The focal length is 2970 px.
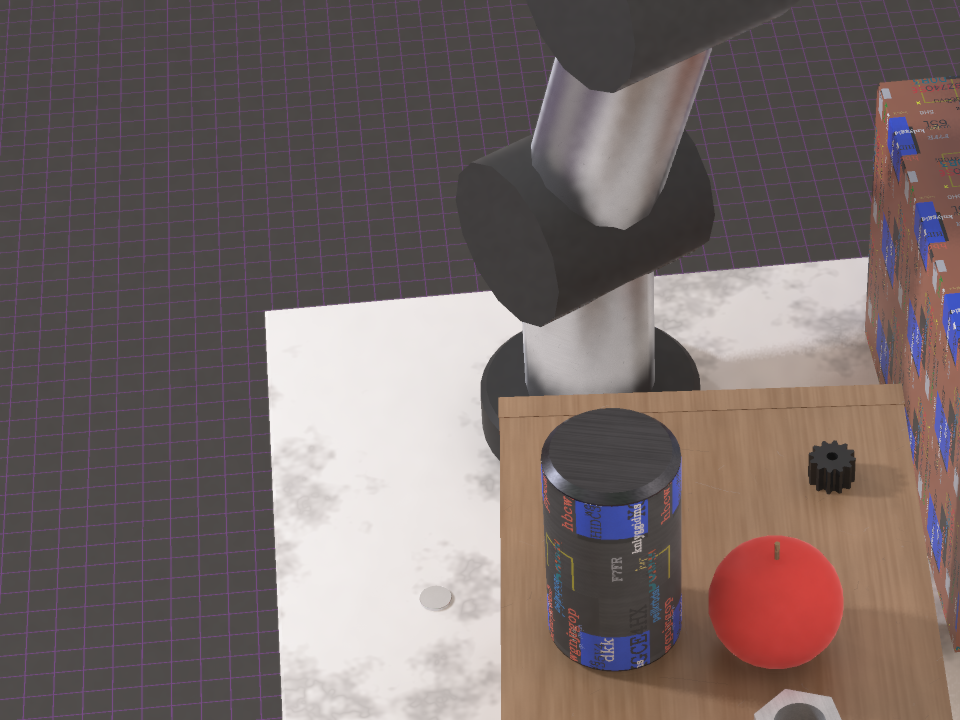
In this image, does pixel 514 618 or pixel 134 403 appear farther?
pixel 134 403

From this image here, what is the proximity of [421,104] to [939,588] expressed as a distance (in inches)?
78.12

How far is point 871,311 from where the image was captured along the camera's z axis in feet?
6.169

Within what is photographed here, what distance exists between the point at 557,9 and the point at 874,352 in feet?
1.408

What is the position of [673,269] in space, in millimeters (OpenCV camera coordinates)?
(220, -103, 3379)

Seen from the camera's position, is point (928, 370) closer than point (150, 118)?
Yes

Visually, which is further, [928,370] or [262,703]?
[262,703]

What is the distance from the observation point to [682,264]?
3.385 metres

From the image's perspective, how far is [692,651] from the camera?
1.462 meters

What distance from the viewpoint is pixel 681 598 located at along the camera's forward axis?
1.458 meters

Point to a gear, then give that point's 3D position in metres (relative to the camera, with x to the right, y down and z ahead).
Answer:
(831, 467), at (0.181, 0.055, 1.531)

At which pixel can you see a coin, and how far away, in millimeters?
(435,598), 1753 millimeters

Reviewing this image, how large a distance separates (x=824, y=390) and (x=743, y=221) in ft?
6.076

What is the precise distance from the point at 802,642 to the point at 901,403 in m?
0.216

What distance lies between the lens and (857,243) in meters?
3.398

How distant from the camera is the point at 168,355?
3.310 meters

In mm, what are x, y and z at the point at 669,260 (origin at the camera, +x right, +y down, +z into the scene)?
(112, -59, 1747)

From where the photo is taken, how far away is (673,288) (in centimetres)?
195.5

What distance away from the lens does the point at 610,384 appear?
5.877 ft
